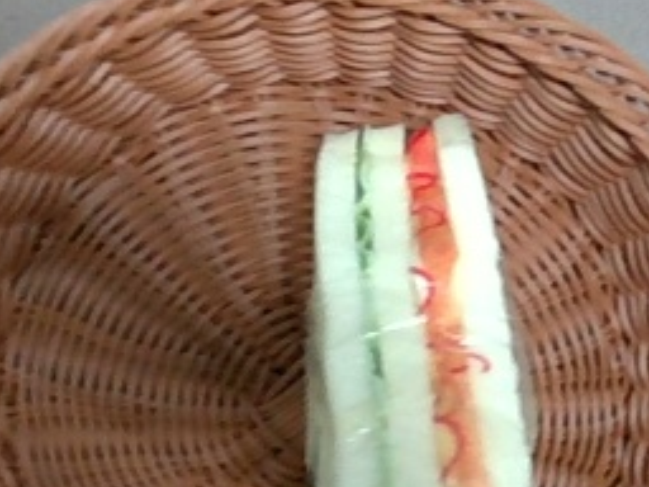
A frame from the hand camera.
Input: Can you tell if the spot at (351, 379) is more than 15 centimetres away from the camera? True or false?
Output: True
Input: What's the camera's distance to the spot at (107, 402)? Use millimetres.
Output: 337 millimetres.
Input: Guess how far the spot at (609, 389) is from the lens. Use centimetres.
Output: 34.0 centimetres, roughly.
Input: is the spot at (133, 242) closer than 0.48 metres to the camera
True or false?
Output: True
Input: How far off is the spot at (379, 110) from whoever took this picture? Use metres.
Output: The depth is 0.324 metres.
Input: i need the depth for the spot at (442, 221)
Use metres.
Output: Maybe 0.278 metres.
